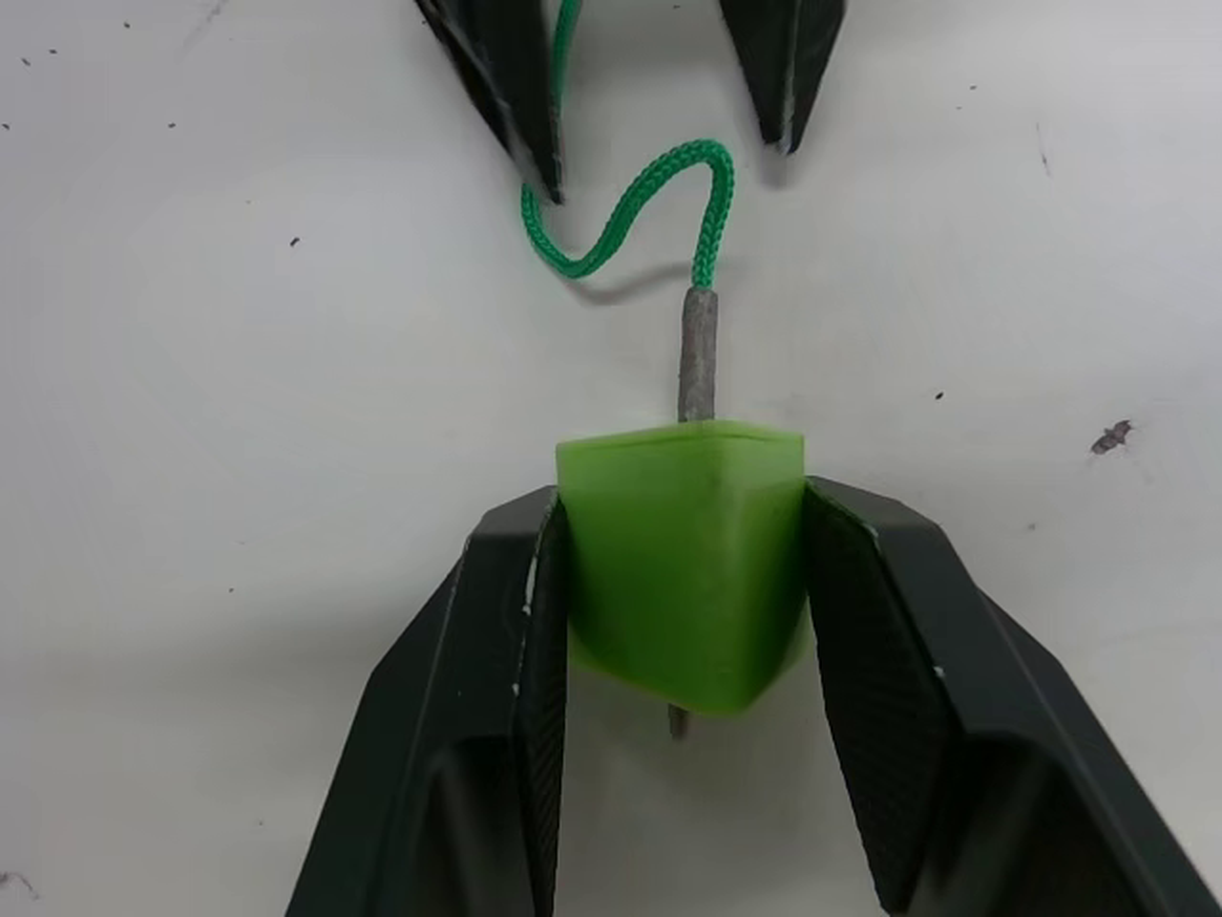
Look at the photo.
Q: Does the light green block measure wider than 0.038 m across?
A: No.
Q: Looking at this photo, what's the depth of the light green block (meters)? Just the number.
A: 0.082
